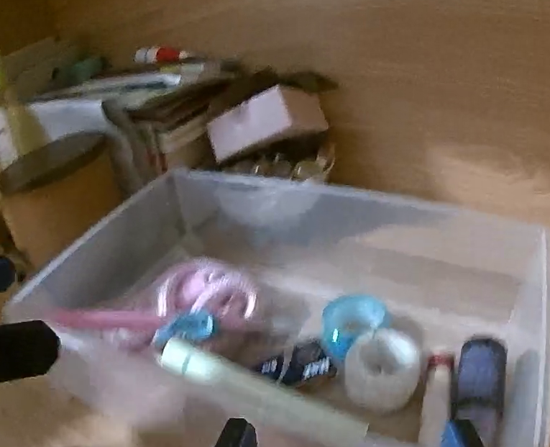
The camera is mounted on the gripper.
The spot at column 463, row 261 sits 25 cm from the camera.
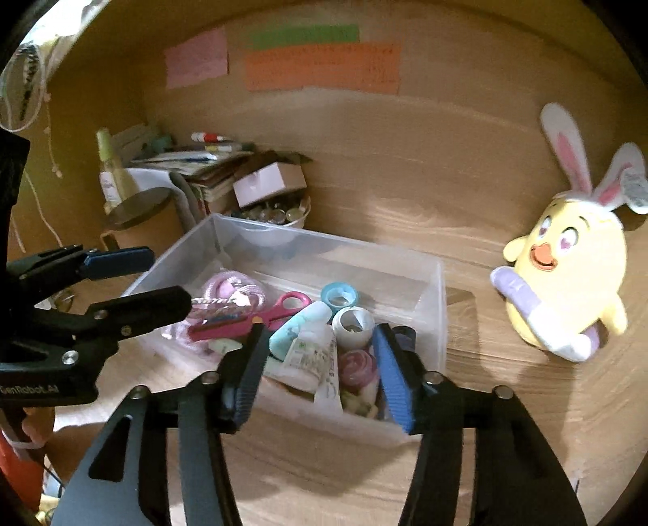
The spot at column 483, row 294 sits 28 cm from the camera.
